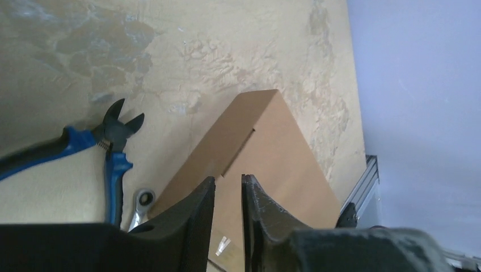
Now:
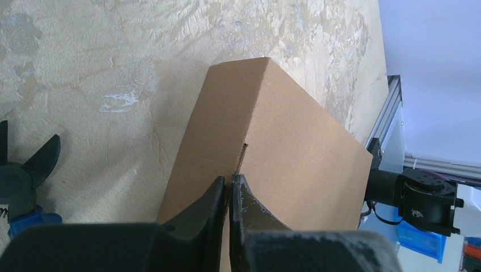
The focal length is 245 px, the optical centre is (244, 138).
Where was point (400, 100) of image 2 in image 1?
[377, 177]
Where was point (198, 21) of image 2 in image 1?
[231, 77]
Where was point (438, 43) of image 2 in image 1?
[405, 134]
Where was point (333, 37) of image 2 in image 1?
[320, 110]
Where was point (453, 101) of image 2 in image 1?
[420, 185]
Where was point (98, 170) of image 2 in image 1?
[153, 147]
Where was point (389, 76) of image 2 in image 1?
[368, 155]
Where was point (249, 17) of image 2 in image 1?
[262, 83]
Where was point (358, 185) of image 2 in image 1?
[326, 222]
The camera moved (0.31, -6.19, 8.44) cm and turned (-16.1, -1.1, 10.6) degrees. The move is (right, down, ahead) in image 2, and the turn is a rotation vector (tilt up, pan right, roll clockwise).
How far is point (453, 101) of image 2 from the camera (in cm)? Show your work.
In image 1: (420, 185)
Lens distortion: small
Corrected for the turn = (420, 185) rotated by (16.1, 1.1, -10.6) degrees = (427, 82)
Disparity in x = 427 - 453 = -26 px
Pixels from centre = 427 - 244 = 183 px
Depth = (focal length * move right - pixels from centre * move ahead) / disparity = (245 * 0.31 - 183 * 8.44) / (-26) = (75.95 - 1544.52) / (-26) = -1468.57 / (-26) = 56.5 cm
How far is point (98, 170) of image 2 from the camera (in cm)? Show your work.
In image 1: (153, 147)
Lens distortion: small
Corrected for the turn = (153, 147) rotated by (16.1, 1.1, -10.6) degrees = (153, 94)
Disparity in y = 94 - 170 = -76 px
Pixels from centre = 94 - 138 = -44 px
Depth = (focal length * move down - pixels from centre * move ahead) / disparity = (245 * (-6.19) - (-44) * 8.44) / (-76) = (-1516.55 - (-371.36)) / (-76) = -1145.19 / (-76) = 15.1 cm
